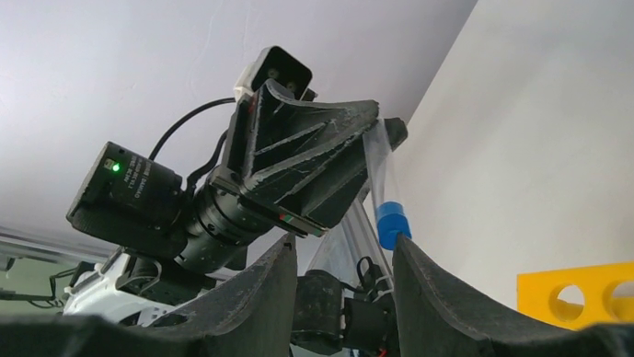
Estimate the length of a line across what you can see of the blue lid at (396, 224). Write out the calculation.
Physical size: about 1.1 cm
Opposite edges: (378, 227), (408, 223)
Apparent size = sqrt((408 - 378)^2 + (227 - 223)^2) = 30 px
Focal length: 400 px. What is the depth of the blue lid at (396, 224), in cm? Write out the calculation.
Depth = focal length * physical size / apparent size = 400 * 1.1 / 30 = 14.7 cm
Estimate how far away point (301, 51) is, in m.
0.627
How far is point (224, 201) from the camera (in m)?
0.259
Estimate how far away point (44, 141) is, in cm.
61.6
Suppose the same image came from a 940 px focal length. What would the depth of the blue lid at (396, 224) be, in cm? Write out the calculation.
Depth = focal length * physical size / apparent size = 940 * 1.1 / 30 = 34.5 cm
